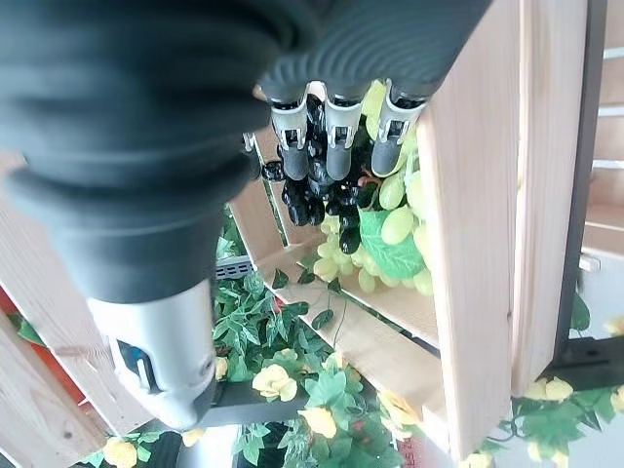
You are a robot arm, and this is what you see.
Tell me the distance between the camera and point x=512, y=235.

15.5 centimeters

Point x=395, y=106 and point x=537, y=214: which of them is farther from the lens?

point x=537, y=214

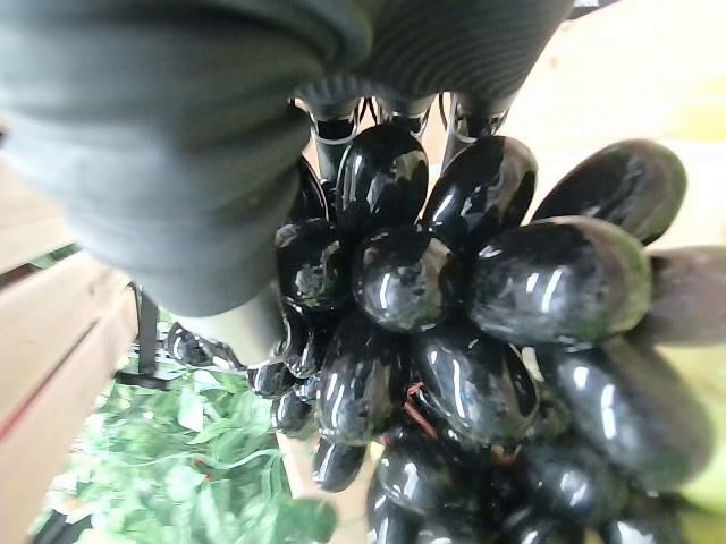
Tell me the distance between the camera and point x=340, y=71.

6.1 centimeters

Point x=489, y=51 and point x=167, y=98: which of them is farther from the lens?

point x=489, y=51

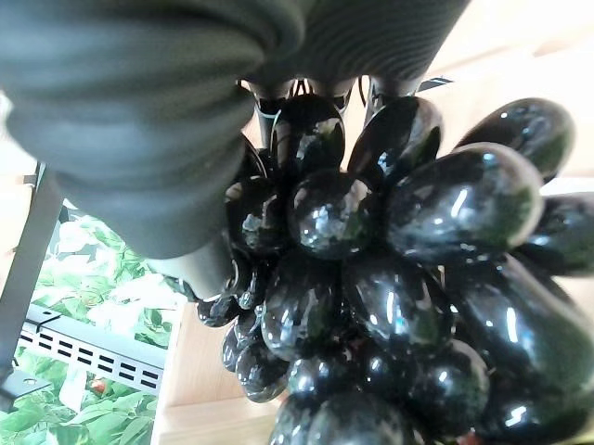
Tell me the distance between the camera and point x=155, y=250.

6.8 centimeters

